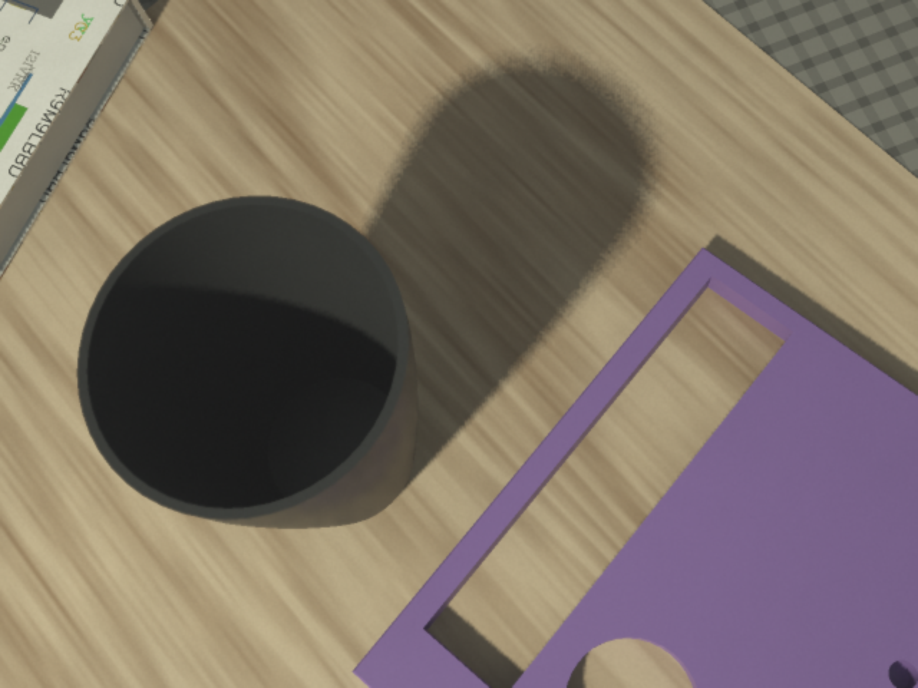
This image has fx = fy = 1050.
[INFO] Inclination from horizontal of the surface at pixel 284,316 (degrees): 82
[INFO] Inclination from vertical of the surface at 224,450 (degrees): 8
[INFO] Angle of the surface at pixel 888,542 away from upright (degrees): 90
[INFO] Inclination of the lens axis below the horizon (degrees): 71
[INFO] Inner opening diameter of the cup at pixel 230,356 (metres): 0.059
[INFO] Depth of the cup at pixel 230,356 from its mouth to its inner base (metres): 0.086
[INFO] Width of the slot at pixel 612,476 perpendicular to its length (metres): 0.025
